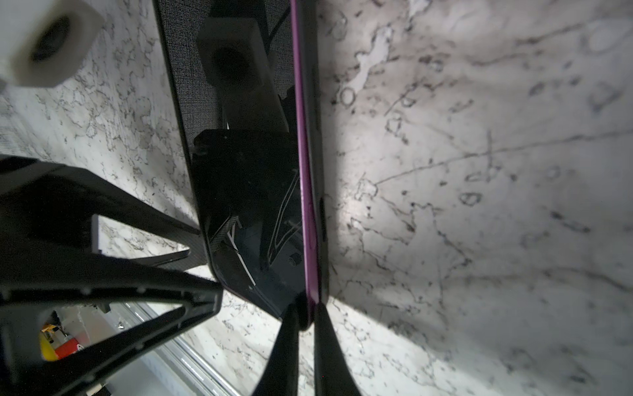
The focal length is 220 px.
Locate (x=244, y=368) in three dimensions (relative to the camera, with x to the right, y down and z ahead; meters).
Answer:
(-0.049, 0.128, 0.169)

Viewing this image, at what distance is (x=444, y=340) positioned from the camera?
8.4 cm

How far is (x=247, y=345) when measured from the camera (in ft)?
0.511

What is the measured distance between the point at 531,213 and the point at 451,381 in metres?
0.071

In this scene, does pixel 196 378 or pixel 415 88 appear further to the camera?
pixel 196 378

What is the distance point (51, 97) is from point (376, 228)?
28.6 centimetres

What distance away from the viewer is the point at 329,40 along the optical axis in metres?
0.072

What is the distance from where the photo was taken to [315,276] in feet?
0.295

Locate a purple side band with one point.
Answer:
(303,154)

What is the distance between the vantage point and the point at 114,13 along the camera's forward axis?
11.9cm

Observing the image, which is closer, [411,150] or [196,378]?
[411,150]

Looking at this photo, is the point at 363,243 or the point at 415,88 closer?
the point at 415,88

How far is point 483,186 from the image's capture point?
6.4cm

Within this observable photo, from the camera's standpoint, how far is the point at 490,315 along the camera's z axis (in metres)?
0.074

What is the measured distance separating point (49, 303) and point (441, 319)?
0.126 meters

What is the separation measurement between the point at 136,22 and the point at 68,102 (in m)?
0.126

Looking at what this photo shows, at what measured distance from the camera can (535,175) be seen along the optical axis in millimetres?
58

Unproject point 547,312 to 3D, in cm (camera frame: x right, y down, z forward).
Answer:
(7.1, 3.4, 6.6)
